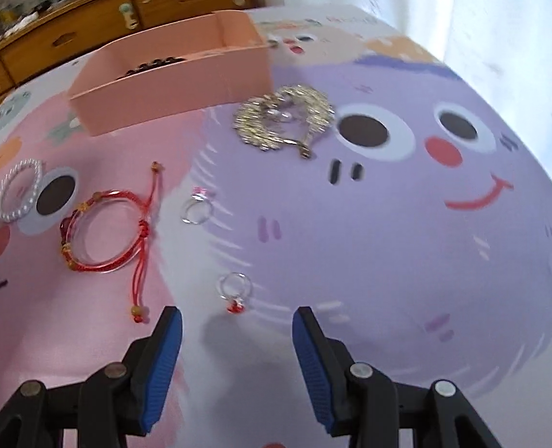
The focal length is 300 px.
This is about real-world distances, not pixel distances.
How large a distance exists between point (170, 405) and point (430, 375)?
128mm

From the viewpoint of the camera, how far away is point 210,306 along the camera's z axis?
14.2 cm

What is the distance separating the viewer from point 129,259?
0.509ft

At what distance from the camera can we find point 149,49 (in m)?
0.277

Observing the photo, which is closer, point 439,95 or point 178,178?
point 178,178

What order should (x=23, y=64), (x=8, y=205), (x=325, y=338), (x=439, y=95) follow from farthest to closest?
1. (x=23, y=64)
2. (x=439, y=95)
3. (x=8, y=205)
4. (x=325, y=338)

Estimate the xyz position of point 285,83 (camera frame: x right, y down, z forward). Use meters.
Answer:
(0.012, -0.128, 0.250)

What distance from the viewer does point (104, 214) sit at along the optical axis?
0.175 metres

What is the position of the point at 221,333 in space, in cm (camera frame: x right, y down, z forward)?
(-2.6, 5.3, 13.5)

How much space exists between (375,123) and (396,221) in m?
0.092

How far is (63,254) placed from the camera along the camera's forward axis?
15.0cm

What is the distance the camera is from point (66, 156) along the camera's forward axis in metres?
0.213

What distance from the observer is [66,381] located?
0.115 meters

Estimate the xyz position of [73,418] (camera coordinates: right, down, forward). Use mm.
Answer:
(-53, 53, 53)

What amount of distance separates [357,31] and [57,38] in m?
0.860

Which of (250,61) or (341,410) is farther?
(250,61)

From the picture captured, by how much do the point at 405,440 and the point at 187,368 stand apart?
0.113 meters

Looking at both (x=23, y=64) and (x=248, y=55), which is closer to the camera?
(x=248, y=55)

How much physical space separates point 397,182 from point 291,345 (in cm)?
12.3

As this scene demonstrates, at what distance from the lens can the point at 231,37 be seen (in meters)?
0.291

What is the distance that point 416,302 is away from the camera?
141mm

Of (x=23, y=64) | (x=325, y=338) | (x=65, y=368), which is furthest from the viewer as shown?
(x=23, y=64)

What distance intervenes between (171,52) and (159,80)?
0.129 m
